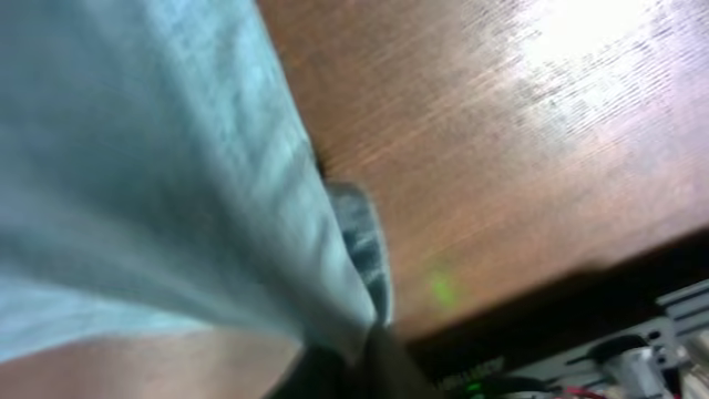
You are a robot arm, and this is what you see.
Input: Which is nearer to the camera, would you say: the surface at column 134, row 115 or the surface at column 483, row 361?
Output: I'd say the surface at column 134, row 115.
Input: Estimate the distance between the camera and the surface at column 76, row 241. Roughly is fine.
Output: The surface at column 76, row 241 sits about 15cm away.
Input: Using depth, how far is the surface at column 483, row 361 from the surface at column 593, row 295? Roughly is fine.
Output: Around 7cm.
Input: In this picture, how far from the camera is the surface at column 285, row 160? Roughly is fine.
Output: I'd estimate 13cm.
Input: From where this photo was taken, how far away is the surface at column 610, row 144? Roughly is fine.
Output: Estimated at 13cm.
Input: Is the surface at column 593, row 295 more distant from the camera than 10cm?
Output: Yes.
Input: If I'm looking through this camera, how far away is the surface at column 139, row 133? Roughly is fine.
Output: Maybe 12cm.
